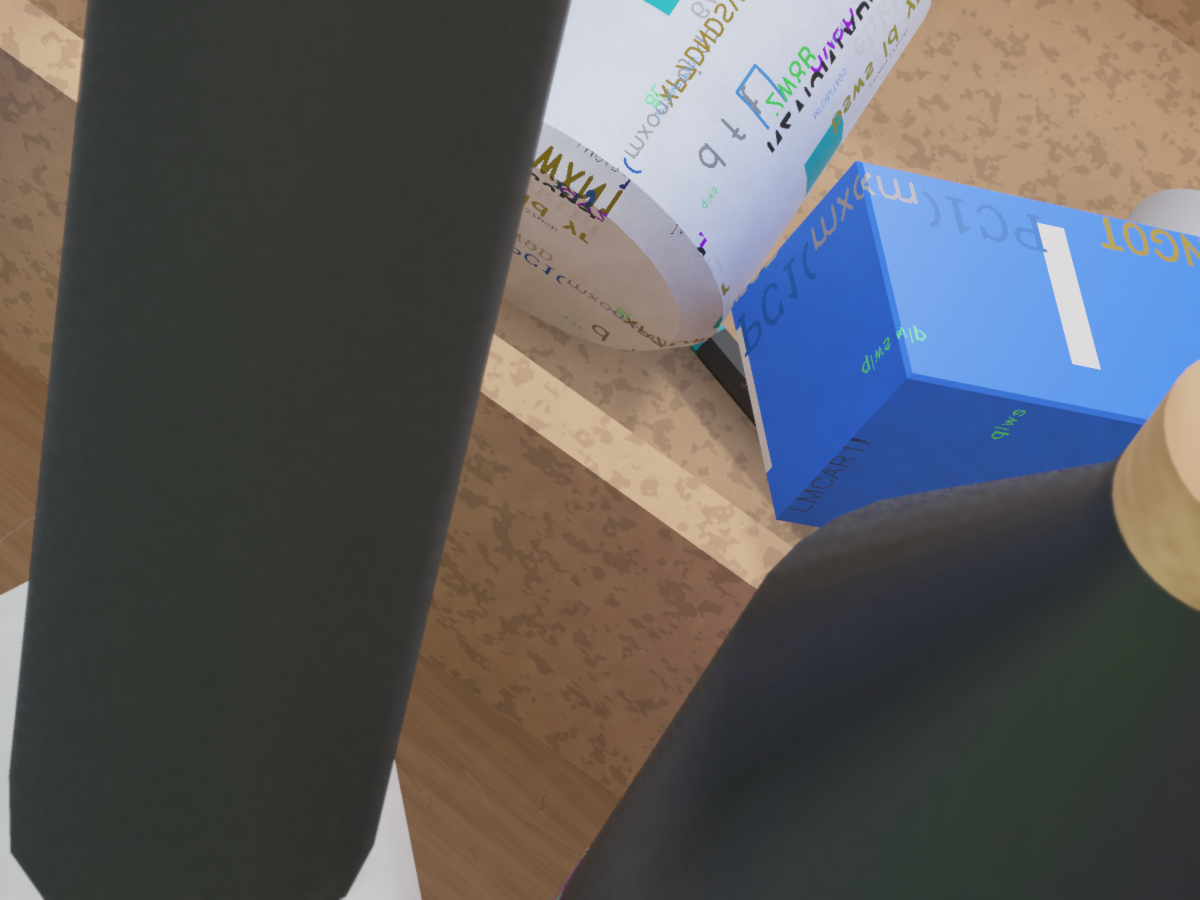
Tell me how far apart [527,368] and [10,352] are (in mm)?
114

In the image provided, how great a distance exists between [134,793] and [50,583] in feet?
0.112

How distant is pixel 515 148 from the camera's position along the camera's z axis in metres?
0.541

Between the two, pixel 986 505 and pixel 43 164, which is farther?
pixel 43 164

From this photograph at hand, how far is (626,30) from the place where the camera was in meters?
0.925

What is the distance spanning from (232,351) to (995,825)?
0.133 m

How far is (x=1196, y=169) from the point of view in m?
1.064

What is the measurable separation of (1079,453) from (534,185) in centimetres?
11.3

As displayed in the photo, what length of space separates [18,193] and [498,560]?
0.360ft

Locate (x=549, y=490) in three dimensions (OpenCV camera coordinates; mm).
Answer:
(-9, 7, 886)

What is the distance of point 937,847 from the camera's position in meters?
0.637

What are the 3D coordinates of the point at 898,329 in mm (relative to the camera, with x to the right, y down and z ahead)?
(53, -21, 882)

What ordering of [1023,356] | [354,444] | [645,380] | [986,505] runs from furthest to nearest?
[645,380] → [1023,356] → [986,505] → [354,444]

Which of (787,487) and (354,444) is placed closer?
(354,444)

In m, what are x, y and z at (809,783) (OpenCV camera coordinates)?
(0.027, 0.043, 0.646)

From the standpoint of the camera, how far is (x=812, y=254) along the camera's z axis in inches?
35.85

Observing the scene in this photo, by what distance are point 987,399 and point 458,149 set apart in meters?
0.366

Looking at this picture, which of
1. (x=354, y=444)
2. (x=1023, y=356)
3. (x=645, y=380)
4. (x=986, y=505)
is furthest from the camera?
(x=645, y=380)

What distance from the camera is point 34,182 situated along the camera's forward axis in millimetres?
906

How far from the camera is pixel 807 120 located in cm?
94.3

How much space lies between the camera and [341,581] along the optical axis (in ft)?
1.970

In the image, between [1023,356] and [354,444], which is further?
[1023,356]

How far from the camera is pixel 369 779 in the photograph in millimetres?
658
